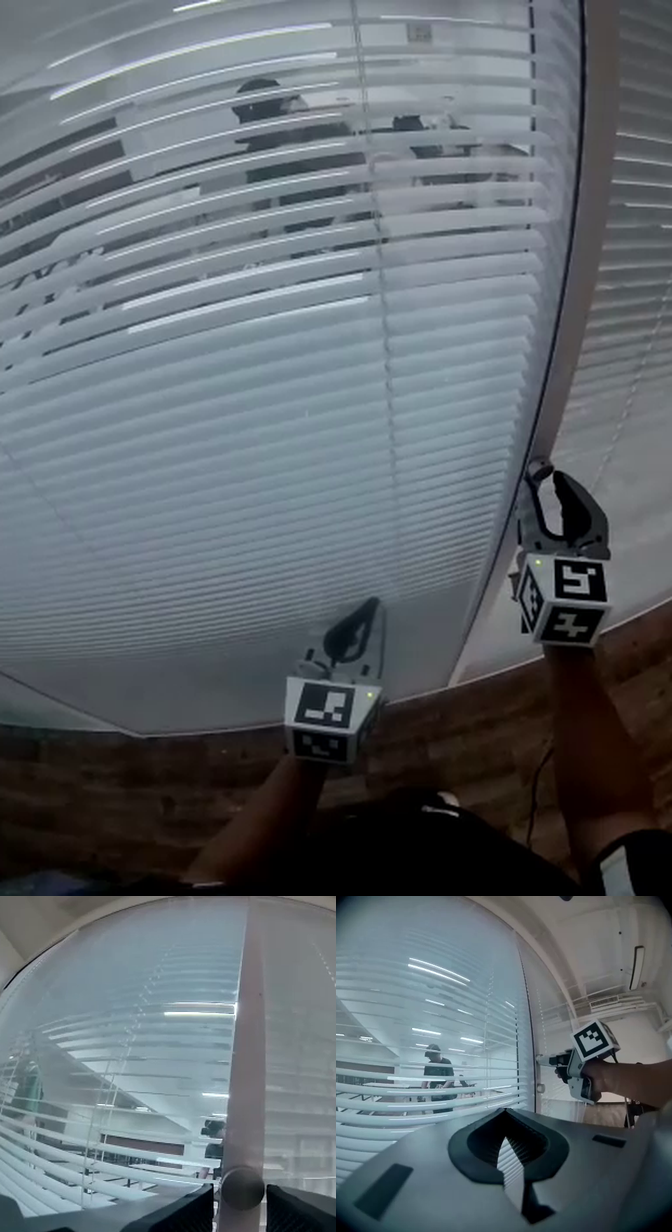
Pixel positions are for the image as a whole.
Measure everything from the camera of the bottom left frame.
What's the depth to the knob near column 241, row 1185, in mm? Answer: 83mm.
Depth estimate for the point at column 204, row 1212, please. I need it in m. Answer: 0.074m.
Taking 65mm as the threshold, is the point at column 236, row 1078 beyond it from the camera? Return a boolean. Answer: True
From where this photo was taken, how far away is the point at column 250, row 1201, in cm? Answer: 7.7cm.
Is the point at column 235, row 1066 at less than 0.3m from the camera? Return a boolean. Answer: True
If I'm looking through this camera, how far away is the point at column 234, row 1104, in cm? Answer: 12.2cm.
